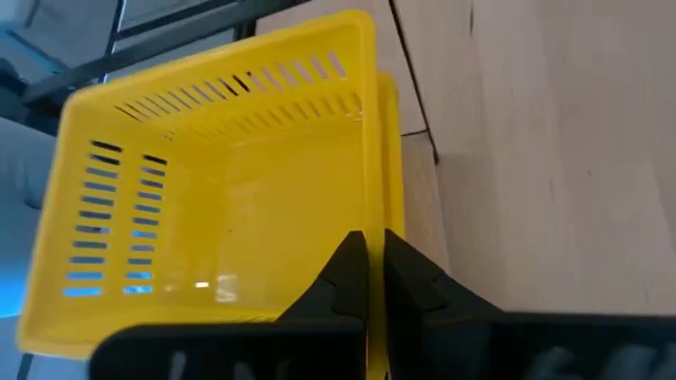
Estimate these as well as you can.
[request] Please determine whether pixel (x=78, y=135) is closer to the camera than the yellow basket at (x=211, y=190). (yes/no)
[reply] Yes.
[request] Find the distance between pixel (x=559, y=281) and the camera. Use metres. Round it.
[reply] 0.21
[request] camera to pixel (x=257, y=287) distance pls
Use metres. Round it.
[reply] 0.19
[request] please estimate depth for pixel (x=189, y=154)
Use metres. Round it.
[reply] 0.22
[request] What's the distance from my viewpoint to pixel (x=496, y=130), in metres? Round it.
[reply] 0.26
